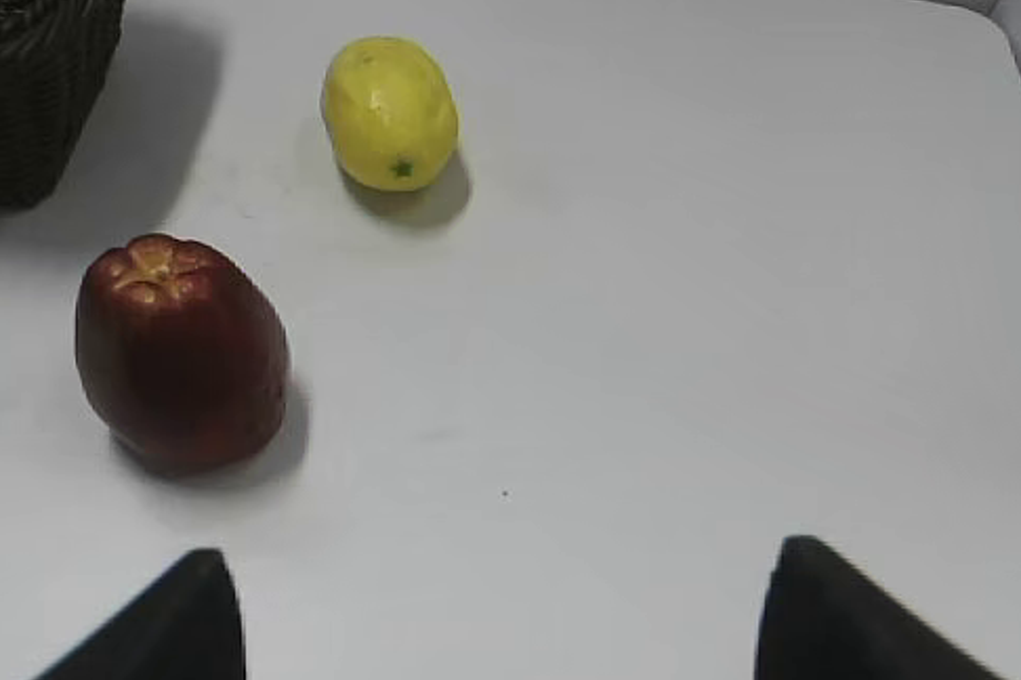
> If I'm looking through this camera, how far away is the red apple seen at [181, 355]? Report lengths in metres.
0.343
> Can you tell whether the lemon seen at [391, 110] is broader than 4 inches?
no
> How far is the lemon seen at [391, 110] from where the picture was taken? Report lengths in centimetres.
45.8
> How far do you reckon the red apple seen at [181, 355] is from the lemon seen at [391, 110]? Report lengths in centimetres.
17.2
